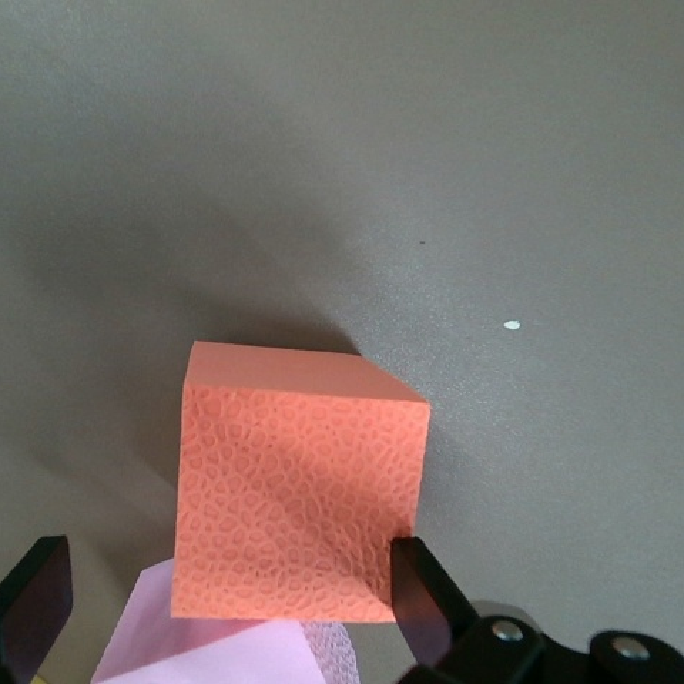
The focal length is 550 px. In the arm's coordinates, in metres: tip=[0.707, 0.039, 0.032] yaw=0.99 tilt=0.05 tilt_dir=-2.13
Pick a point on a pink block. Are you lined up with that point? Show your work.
Pink block: pixel (215, 660)
Going straight down, the gripper lands at: (232, 544)
Gap right in the image ≈ -0.002 m
Gap up in the image ≈ -0.019 m
Image right, in the arm's axes = (cos(yaw), sin(yaw)) = (cos(0.99), sin(0.99)) = (0.549, 0.836)
Image up, in the arm's axes = (-sin(yaw), cos(yaw)) = (-0.836, 0.549)
Move = gap right · image right + gap up · image up = -0.002 · (0.549, 0.836) + (-0.019) · (-0.836, 0.549) = (0.015, -0.012) m
Goal = tip + move = (0.707, 0.039) + (0.015, -0.012) = (0.722, 0.027) m
Distance to move = √(0.015² + (-0.012)²) = 0.019 m
Lined up (within 0.02 m)? 0.019 < 0.02, so yes
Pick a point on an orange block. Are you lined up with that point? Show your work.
Orange block: pixel (301, 486)
Going straight down, the gripper lands at: (232, 544)
Gap right in the image ≈ 0.020 m
Gap up in the image ≈ 0.028 m
Image right, in the arm's axes = (cos(yaw), sin(yaw)) = (cos(0.99), sin(0.99)) = (0.549, 0.836)
Image up, in the arm's axes = (-sin(yaw), cos(yaw)) = (-0.836, 0.549)
Move = gap right · image right + gap up · image up = 0.020 · (0.549, 0.836) + 0.028 · (-0.836, 0.549) = (-0.012, 0.032) m
Goal = tip + move = (0.707, 0.039) + (-0.012, 0.032) = (0.695, 0.071) m
Distance to move = √((-0.012)² + 0.032²) = 0.034 m
Lined up (within 0.02 m)? 0.034 ≥ 0.02, so no
